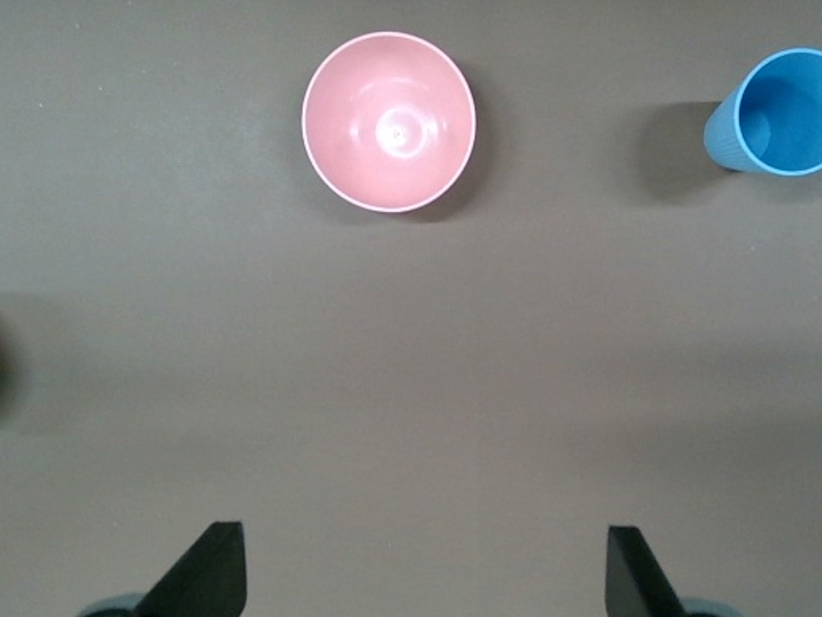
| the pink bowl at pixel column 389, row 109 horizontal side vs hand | Left. |
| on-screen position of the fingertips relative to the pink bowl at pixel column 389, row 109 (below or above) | Below. |
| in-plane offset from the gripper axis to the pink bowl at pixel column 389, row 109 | 5.4 cm left and 18.9 cm up. |
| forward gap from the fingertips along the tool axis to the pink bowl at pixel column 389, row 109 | 37.2 cm. |
